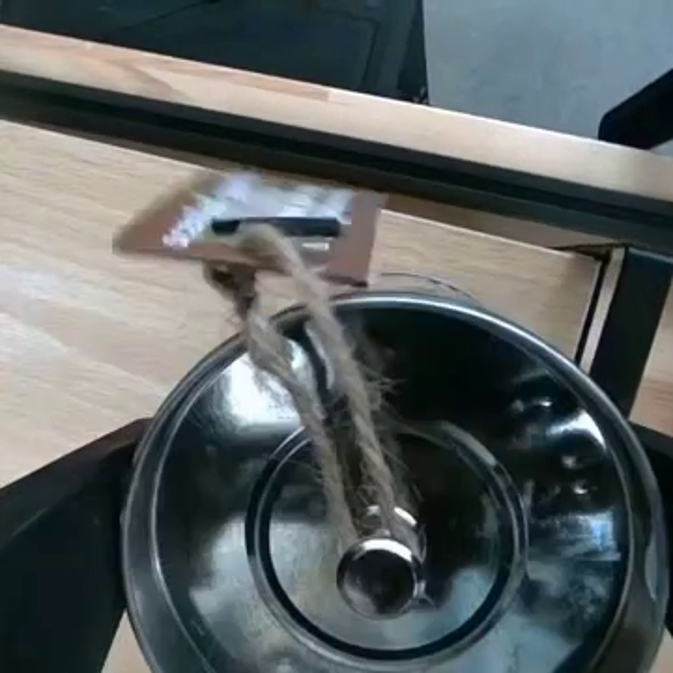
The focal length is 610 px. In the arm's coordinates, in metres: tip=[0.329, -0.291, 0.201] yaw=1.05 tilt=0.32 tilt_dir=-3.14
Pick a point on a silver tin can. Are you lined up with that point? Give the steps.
Silver tin can: pixel (389, 505)
Where the gripper would land: (392, 440)
Offset right in the image ≈ 0.001 m
Offset up in the image ≈ -0.003 m
Image right, in the arm's axes = (cos(yaw), sin(yaw)) = (cos(1.05), sin(1.05)) = (0.498, 0.867)
Image up, in the arm's axes = (-sin(yaw), cos(yaw)) = (-0.867, 0.498)
Move = offset right × image right + offset up × image up = 0.001 × (0.498, 0.867) + (-0.003) × (-0.867, 0.498) = (0.003, -0.001) m
Goal = tip + move = (0.329, -0.291) + (0.003, -0.001) = (0.332, -0.292) m
Length of the move = √(0.003² + (-0.001)²) = 0.003 m
Lined up (within 0.02 m)? 0.003 < 0.02, so yes
